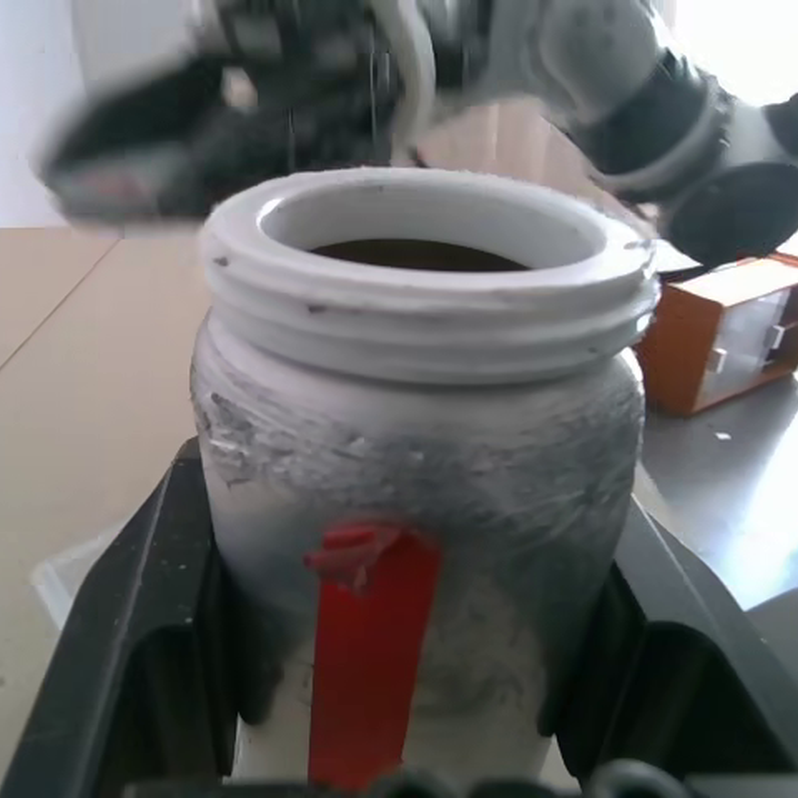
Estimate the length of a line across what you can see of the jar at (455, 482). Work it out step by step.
Real span ≈ 4.0 cm
Endpoints: (205, 465), (628, 495)
Span in the image = √((628 − 205)² + (495 − 465)²) = 424 px
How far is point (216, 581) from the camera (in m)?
0.064
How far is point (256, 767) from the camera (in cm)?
7.4
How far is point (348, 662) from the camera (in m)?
0.059
